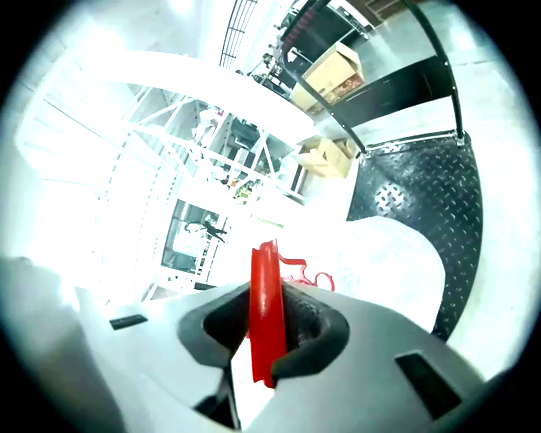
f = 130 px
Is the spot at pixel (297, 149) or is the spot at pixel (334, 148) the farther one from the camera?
spot at pixel (297, 149)
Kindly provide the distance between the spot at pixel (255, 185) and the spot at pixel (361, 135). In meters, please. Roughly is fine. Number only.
1.8
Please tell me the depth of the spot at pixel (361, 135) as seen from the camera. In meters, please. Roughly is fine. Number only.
0.8
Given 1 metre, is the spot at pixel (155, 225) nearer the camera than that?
No
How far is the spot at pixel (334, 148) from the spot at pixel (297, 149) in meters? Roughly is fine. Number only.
0.4
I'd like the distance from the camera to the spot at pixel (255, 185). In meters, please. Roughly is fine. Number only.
2.3
